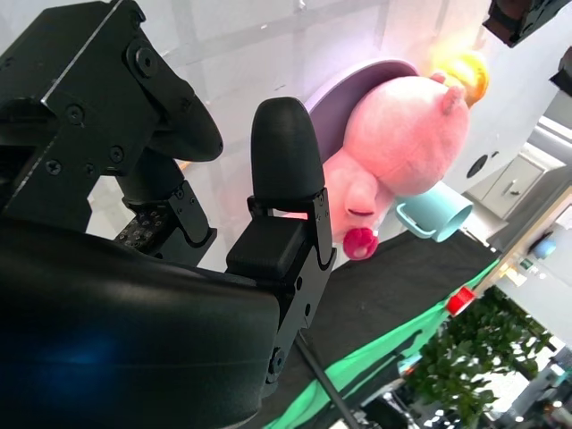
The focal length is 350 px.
Tell me if the point at [408, 96] is nearer to the camera than 19 centimeters. Return a boolean.
false
Guess how far the point at [190, 357] is from the lens.
approximately 6.5 centimeters
Estimate, in the real 3D scene, the distance from the point at [440, 89] to the point at [190, 357].
approximately 29.9 centimeters
Compare the depth of the point at [440, 89] and the point at [69, 101]; which is closer to the camera?
the point at [69, 101]
How far into the scene is the point at [427, 198], counting from the camera?
approximately 51.3 centimeters
